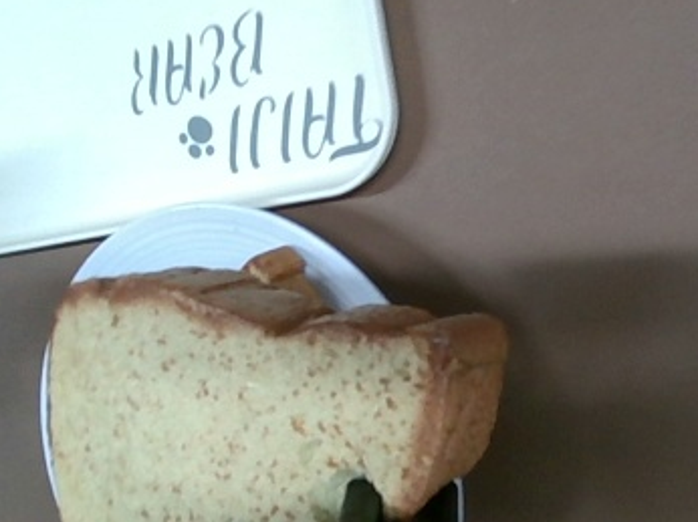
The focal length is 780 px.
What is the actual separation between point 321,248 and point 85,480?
126 mm

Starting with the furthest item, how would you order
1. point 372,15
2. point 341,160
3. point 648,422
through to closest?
point 341,160
point 372,15
point 648,422

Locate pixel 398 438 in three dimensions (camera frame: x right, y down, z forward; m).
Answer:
(0.009, 0.031, 0.140)

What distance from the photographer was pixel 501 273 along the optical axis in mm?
299

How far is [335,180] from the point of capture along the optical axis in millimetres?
329

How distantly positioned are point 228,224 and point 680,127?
179mm

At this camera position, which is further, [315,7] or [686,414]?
[315,7]

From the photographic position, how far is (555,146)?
0.922ft

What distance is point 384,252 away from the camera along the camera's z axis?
1.068 ft

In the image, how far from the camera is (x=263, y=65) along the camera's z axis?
342 mm

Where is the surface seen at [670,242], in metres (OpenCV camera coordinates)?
(0.113, -0.006, 0.263)

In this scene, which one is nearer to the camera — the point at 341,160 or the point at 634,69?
the point at 634,69

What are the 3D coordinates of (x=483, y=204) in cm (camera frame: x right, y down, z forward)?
(5.2, -2.2, 29.9)

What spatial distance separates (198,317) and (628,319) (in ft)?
0.555

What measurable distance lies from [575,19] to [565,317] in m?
0.110

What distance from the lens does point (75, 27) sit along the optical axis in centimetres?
40.2

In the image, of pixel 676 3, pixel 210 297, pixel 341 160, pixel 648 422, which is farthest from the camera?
pixel 341 160

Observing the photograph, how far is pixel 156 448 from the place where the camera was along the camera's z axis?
184 mm

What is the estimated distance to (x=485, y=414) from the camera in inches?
5.78

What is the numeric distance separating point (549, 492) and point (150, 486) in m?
0.171

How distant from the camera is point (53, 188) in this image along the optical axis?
0.425m

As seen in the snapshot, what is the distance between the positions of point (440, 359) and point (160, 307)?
7.1 centimetres

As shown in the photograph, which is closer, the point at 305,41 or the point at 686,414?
the point at 686,414
